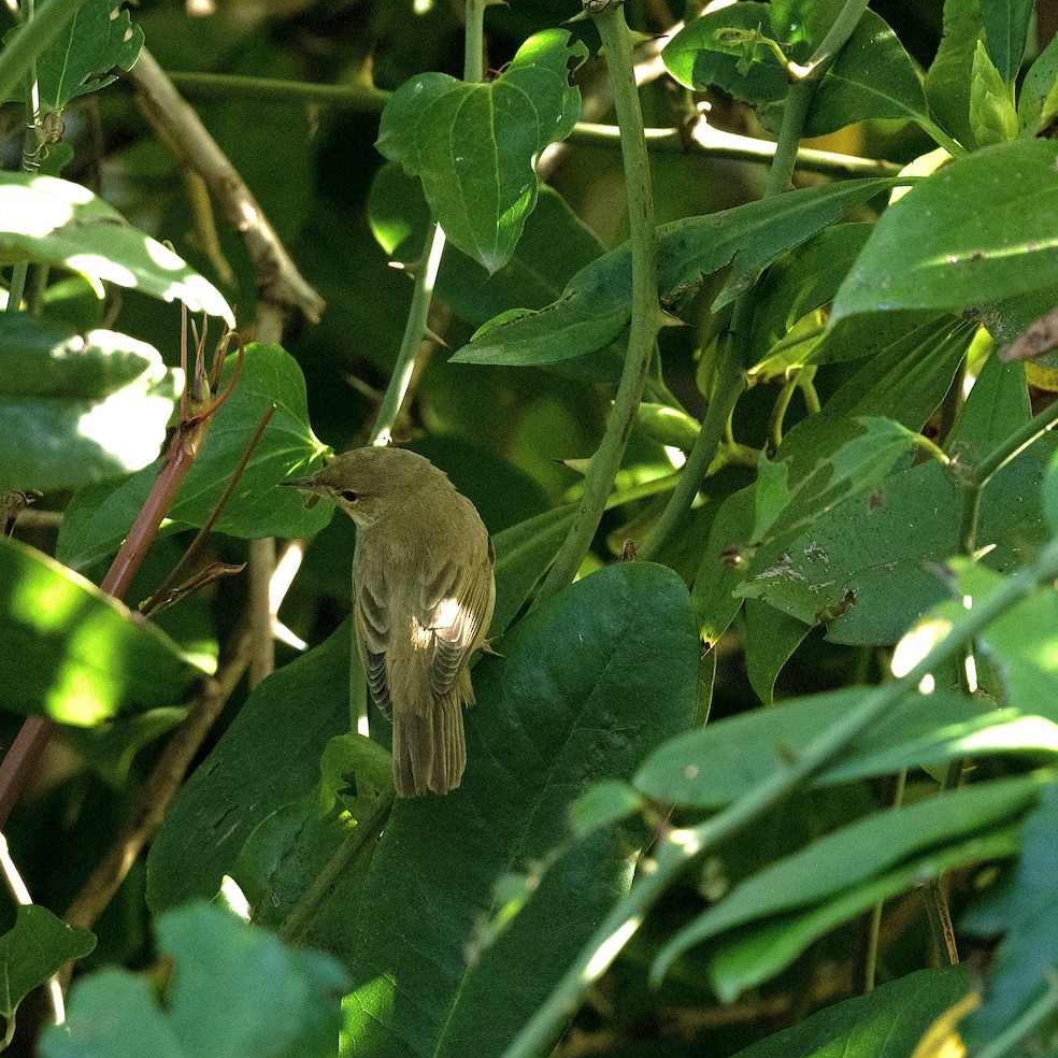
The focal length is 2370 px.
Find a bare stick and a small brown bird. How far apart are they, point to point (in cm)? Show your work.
Bare stick: pixel (225, 187), depth: about 80.8 cm
Small brown bird: pixel (414, 600), depth: about 84.9 cm
Gap in the image plane: about 15.5 cm
Depth gap = 84.9 - 80.8 = 4.1 cm
Distance = sqrt(gap in the image plane^2 + depth gap^2) = sqrt(15.5^2 + 4.1^2) = 16.0 cm
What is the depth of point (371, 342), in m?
0.898
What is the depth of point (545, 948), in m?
0.561
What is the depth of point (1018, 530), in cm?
61.0
